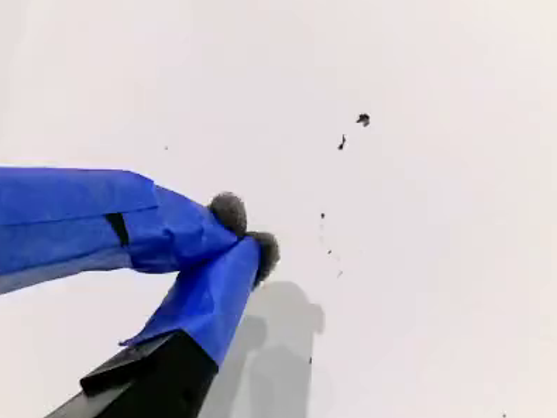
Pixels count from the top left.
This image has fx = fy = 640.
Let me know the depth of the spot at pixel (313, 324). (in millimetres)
162

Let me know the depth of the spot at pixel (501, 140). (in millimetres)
157

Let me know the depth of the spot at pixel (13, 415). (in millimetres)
189

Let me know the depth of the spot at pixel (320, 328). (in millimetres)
161

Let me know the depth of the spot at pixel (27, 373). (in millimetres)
192

